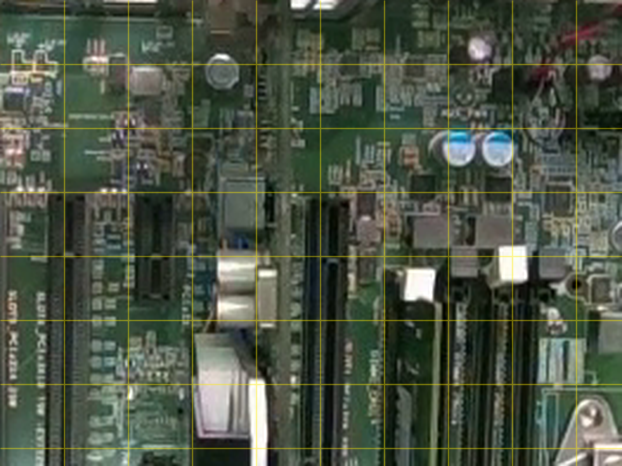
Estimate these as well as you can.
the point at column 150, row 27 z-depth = 0.220 meters
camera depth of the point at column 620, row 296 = 0.241 meters
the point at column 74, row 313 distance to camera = 0.220 meters
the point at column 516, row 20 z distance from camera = 0.232 meters
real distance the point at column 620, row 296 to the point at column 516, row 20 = 0.073 meters
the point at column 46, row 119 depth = 0.217 meters
